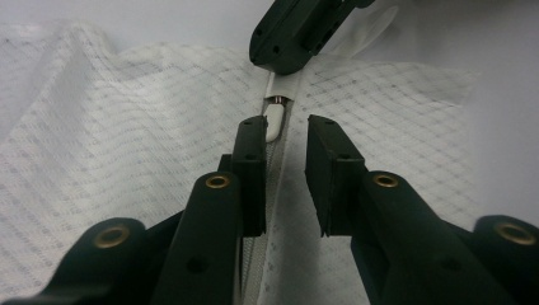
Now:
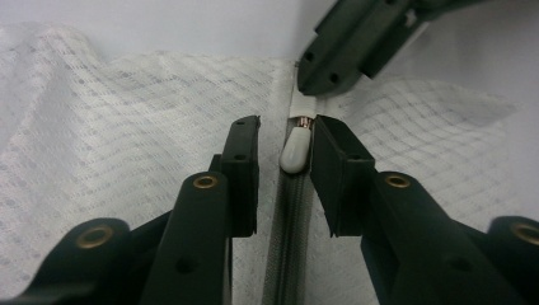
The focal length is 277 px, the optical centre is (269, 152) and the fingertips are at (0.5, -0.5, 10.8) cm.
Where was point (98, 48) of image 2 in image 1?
[112, 42]
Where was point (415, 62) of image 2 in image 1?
[386, 51]
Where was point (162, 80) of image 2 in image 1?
[163, 69]
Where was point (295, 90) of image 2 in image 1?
[271, 74]
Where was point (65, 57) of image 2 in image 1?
[83, 47]
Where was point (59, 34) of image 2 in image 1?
[81, 28]
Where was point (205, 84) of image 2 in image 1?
[199, 72]
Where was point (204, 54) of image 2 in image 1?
[198, 44]
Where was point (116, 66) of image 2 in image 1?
[124, 57]
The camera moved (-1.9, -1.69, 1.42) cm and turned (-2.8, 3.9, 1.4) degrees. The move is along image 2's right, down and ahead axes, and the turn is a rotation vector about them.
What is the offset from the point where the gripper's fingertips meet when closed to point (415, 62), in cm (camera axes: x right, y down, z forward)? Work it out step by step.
Match in image 1: (386, 51)
Lens distortion: small
Corrected for the turn = (386, 51) rotated by (2.8, -3.9, -1.4) degrees = (364, 36)
Shift in x = 364 - 415 = -51 px
Pixels from centre = 364 - 269 = 95 px
Depth = (focal length * move right - pixels from centre * move ahead) / shift = (277 * (-1.9) - 95 * 1.42) / (-51) = (-526.3 - 134.9) / (-51) = -661.2 / (-51) = 13.0 cm
Right of the camera = (x - centre x) * depth / focal length = (415 - 269) * 13.0 / 277 = 6.9 cm
Down from the camera = (y - centre y) * depth / focal length = (62 - 152) * 13.0 / 277 = -4.2 cm
From the fingertips = (right, down, depth) - fingertips = (6.9, -4.2, 13.0) - (0.5, -0.5, 10.8) = (6.4, -3.7, 2.2) cm
Would closing now pinch that exact spot? no
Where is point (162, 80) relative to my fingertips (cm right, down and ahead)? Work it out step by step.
Match in image 1: (163, 69)
Lens distortion: small
Corrected for the turn = (163, 69) rotated by (2.8, -3.9, -1.4) degrees = (137, 54)
Shift in y = 54 - 80 = -26 px
Pixels from centre = 54 - 152 = -98 px
Depth = (focal length * move down - pixels from centre * move ahead) / shift = (277 * (-1.69) - (-98) * 1.42) / (-26) = (-468.13 - (-139.16)) / (-26) = -328.97 / (-26) = 12.7 cm
Right of the camera = (x - centre x) * depth / focal length = (162 - 269) * 12.7 / 277 = -4.9 cm
Down from the camera = (y - centre y) * depth / focal length = (80 - 152) * 12.7 / 277 = -3.3 cm
From the fingertips = (right, down, depth) - fingertips = (-4.9, -3.3, 12.7) - (0.5, -0.5, 10.8) = (-5.4, -2.8, 1.9) cm
Would closing now pinch that exact spot? no
